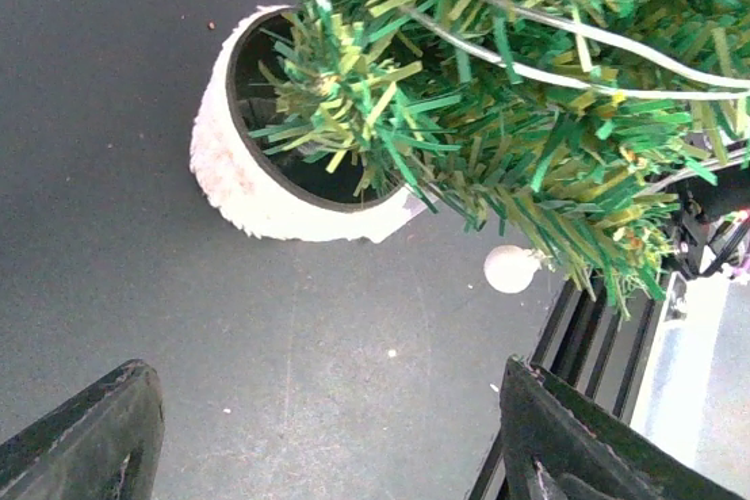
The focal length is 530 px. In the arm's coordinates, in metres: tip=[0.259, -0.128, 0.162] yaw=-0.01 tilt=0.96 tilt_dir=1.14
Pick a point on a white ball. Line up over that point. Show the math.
White ball: at (509, 264)
Spot straight below the gripper: (147, 412)
Error right in the image ~ 0.080 m
Error up in the image ~ 0.044 m
Image right, in the arm's axes = (cos(yaw), sin(yaw)) = (cos(-0.01), sin(-0.01)) = (1.000, -0.010)
Image up, in the arm's axes = (-sin(yaw), cos(yaw)) = (0.010, 1.000)
Move = error right * image right + error up * image up = 0.080 * (1.000, -0.010) + 0.044 * (0.010, 1.000) = (0.080, 0.043) m
New position = tip + move = (0.259, -0.128) + (0.080, 0.043) = (0.339, -0.085) m
Length of the move = sqrt(0.080**2 + 0.043**2) = 0.091 m
Lined up before the move (within 0.02 m)? 0.091 >= 0.02, so no
